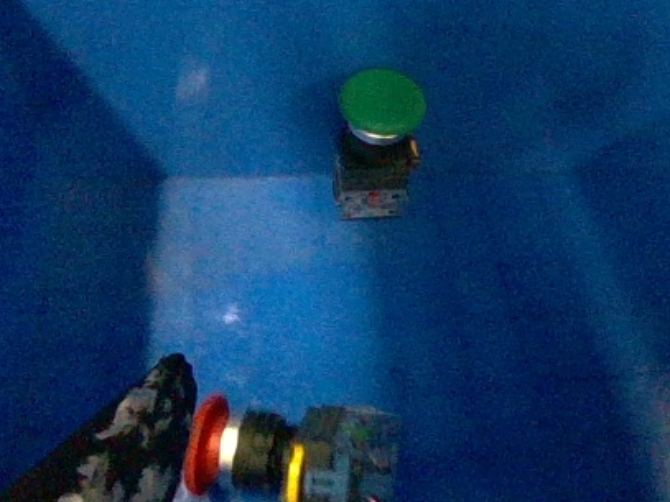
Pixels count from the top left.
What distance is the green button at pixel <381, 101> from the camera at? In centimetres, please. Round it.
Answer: 29 centimetres, roughly.
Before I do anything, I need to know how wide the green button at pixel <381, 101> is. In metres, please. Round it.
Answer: I'd put it at 0.04 metres.
